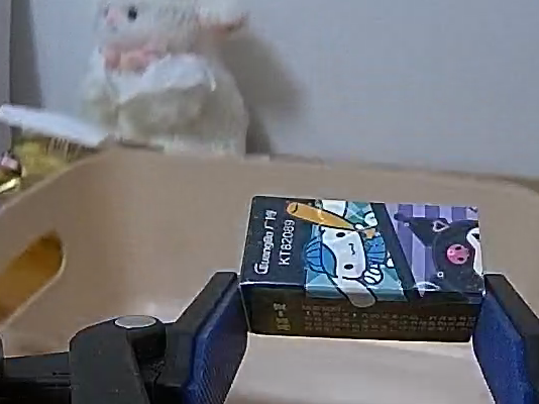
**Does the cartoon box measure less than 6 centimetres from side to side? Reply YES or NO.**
YES

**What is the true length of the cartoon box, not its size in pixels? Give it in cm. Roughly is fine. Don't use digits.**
Four centimetres

